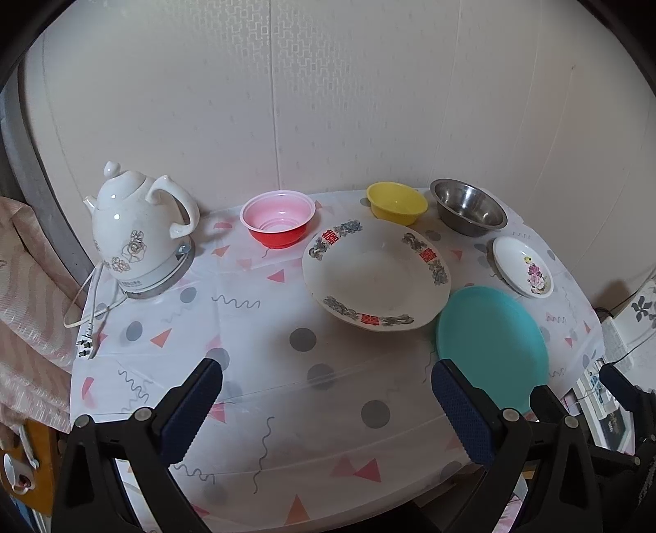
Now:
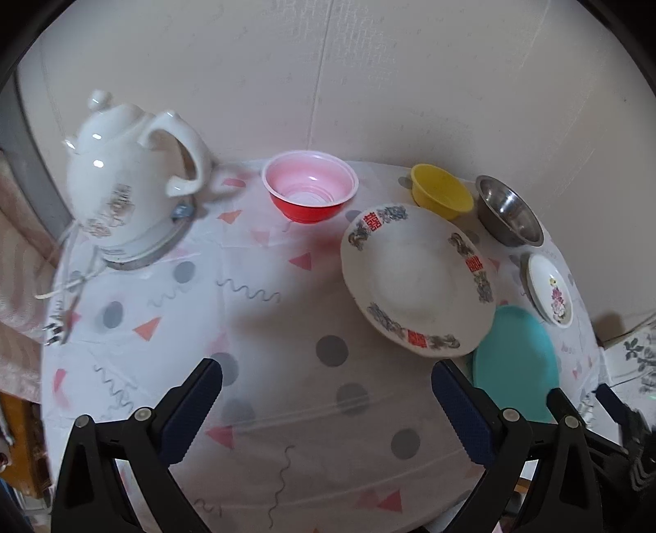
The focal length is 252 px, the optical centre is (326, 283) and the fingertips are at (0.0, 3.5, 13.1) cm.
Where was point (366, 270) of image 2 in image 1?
[325, 274]
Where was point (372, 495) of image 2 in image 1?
[347, 463]
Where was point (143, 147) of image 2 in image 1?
[149, 203]
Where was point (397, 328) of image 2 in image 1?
[351, 313]
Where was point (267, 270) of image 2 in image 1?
[251, 286]
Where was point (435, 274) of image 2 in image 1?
[391, 269]
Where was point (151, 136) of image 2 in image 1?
[153, 194]
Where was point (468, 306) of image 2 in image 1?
[423, 289]
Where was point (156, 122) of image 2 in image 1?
[156, 184]
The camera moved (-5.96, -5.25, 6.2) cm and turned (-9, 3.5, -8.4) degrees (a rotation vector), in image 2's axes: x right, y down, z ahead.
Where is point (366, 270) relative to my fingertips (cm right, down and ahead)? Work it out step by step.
In image 1: (325, 274)
Lens distortion: small
Without the rotation = (325, 274) rotated by (9, -3.5, 8.4) degrees = (314, 233)
Parallax in x = 314 - 366 = -52 px
Pixels from centre = 314 - 326 = -12 px
Depth = (focal length · move right - pixels from centre · move ahead) / parallax = (252 · (-5.96) - (-12) · 6.2) / (-52) = (-1501.92 - (-74.4)) / (-52) = -1427.52 / (-52) = 27.5 cm
Right of the camera = (x - centre x) · depth / focal length = (366 - 326) · 27.5 / 252 = 4.4 cm
Down from the camera = (y - centre y) · depth / focal length = (270 - 283) · 27.5 / 252 = -1.4 cm
From the fingertips = (right, down, depth) - fingertips = (4.4, -1.4, 27.5) - (0.0, 3.5, 13.1) = (4.4, -4.9, 14.4) cm
Would closing now pinch that exact spot? no
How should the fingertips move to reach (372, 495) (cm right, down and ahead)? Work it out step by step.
In image 1: (347, 463)
Lens distortion: too large to triangulate
Depth by eye ≈ 17.3 cm
Right of the camera ≈ 4.3 cm
Down from the camera ≈ 20.0 cm
From the fingertips = (right, down, depth) - fingertips = (4.3, 20.0, 17.3) - (0.0, 3.5, 13.1) = (4.3, 16.5, 4.2) cm
Would closing now pinch that exact spot? no
